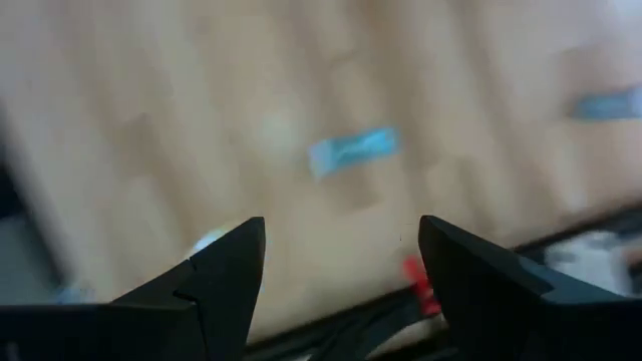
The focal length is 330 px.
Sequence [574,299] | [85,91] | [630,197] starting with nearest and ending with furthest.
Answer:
[574,299] < [85,91] < [630,197]

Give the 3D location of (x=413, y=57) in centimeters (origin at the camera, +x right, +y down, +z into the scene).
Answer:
(7.8, -10.0, 27.1)

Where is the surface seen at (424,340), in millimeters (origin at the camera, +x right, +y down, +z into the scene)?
(92, 142, 283)

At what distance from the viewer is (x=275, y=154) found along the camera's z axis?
0.899ft

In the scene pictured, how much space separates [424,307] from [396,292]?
27mm

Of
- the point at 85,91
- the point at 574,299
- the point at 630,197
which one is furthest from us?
the point at 630,197

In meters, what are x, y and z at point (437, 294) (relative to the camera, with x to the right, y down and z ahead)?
(0.034, 0.034, 0.095)

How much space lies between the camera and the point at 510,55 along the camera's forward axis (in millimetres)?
274

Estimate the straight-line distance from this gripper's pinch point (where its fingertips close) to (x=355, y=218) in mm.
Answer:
175

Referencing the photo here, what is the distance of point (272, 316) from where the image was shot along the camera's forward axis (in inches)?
11.32

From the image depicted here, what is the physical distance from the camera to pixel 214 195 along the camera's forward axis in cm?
27.5

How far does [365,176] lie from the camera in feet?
0.915

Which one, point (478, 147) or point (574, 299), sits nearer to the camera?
point (574, 299)

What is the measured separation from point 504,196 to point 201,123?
267 mm

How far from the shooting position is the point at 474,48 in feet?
0.893

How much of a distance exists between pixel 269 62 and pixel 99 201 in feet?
0.600

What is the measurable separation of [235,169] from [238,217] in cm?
4.0

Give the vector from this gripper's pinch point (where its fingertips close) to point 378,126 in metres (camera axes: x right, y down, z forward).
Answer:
(0.039, -0.061, 0.166)

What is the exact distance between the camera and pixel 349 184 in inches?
10.98

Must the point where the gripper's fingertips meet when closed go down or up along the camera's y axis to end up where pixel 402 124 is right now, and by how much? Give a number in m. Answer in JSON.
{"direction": "up", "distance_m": 0.063}

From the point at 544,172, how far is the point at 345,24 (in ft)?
0.705

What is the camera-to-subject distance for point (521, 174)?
0.934 ft

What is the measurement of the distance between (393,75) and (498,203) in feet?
0.473

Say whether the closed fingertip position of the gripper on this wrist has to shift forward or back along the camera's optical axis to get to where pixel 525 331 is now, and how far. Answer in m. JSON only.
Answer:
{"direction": "back", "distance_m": 0.048}

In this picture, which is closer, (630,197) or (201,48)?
(201,48)

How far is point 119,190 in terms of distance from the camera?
10.68 inches

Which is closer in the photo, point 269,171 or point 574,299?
point 574,299
